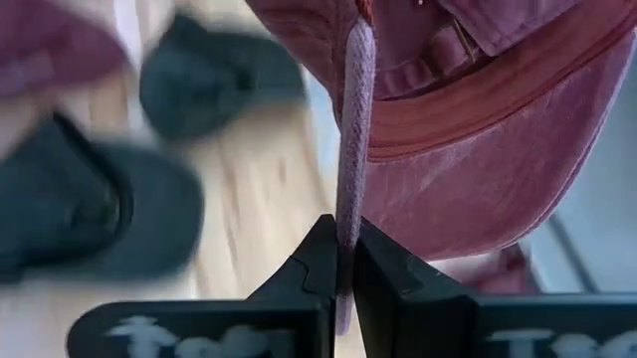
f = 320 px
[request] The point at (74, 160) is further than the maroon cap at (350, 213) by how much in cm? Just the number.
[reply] 28.2
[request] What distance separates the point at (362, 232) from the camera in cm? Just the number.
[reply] 8.9
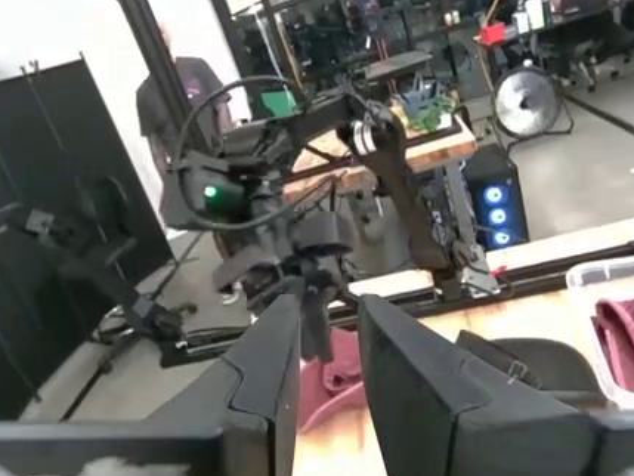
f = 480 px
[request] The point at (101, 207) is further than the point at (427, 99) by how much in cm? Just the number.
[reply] 81.9
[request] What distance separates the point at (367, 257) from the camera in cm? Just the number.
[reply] 280.7
